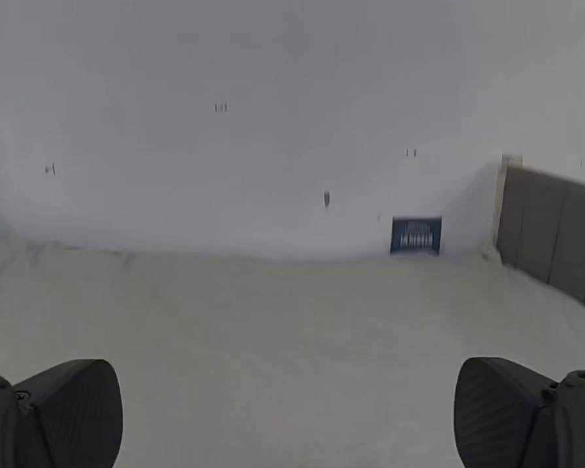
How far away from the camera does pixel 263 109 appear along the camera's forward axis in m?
1.106

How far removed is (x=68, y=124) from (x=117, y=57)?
0.292 m

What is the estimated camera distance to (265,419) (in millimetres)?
511

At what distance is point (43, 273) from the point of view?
90.8cm

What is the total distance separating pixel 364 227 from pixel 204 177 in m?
0.546

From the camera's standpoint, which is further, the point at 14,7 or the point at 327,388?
the point at 14,7

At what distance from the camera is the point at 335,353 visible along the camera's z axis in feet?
2.211

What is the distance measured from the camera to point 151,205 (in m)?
1.182

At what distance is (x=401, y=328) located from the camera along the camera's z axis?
0.749m

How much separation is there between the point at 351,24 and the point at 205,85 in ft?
1.648

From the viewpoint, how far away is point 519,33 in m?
1.029

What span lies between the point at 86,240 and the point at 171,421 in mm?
947

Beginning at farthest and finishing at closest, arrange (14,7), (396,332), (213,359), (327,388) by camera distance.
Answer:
(14,7), (396,332), (213,359), (327,388)

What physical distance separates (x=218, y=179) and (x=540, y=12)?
131.8 centimetres

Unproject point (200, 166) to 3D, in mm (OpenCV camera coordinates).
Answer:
(-293, -211, 1151)

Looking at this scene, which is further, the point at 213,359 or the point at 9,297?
the point at 9,297

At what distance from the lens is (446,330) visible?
727 millimetres

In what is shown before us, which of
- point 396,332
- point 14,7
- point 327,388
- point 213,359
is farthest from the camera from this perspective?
point 14,7

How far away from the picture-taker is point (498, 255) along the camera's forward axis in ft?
3.585

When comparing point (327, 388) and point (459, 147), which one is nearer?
point (327, 388)

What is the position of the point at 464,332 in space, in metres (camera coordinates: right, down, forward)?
(0.354, 0.211, 0.712)

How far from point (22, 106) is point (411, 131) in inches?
54.55

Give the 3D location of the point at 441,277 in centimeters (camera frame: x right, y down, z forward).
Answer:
(41.7, 12.8, 99.6)
